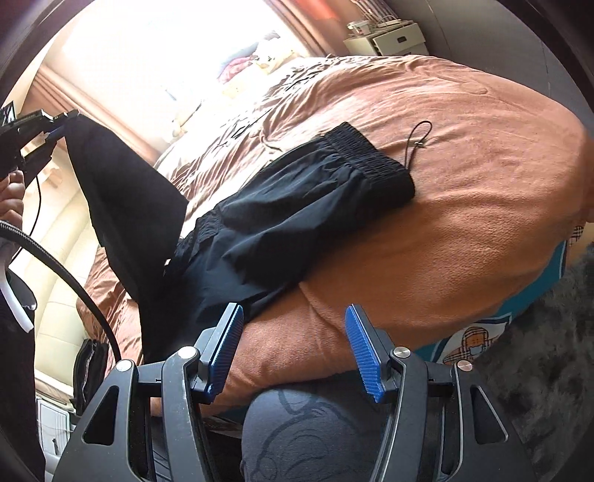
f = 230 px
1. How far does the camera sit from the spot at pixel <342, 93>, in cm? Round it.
The range from the camera to the spot at pixel <342, 93> is 48 cm.
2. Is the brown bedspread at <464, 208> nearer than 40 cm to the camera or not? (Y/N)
Y
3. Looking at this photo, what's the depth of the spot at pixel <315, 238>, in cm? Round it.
Relative to the camera, the spot at pixel <315, 238> sits at a depth of 24 cm.
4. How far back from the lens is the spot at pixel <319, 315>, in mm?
The distance from the camera to the spot at pixel <319, 315> is 223 mm.
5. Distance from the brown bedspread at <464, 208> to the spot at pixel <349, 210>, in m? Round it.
The vector from the spot at pixel <349, 210> to the brown bedspread at <464, 208> has a length of 0.12 m.
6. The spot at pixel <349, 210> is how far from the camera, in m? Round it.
Measured from the camera, the spot at pixel <349, 210> is 0.23 m away.
